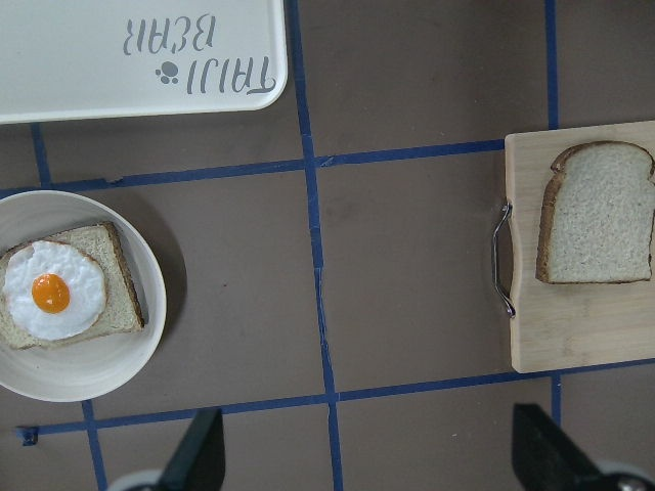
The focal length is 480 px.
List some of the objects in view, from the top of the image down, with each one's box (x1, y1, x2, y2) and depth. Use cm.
1. white tray: [0, 0, 288, 124], 42.1 cm
2. wooden cutting board: [506, 121, 655, 372], 47.3 cm
3. bread slice: [536, 141, 655, 283], 44.5 cm
4. white plate: [0, 190, 166, 402], 46.1 cm
5. bread slice: [0, 222, 144, 349], 44.3 cm
6. fried egg: [2, 240, 106, 341], 42.4 cm

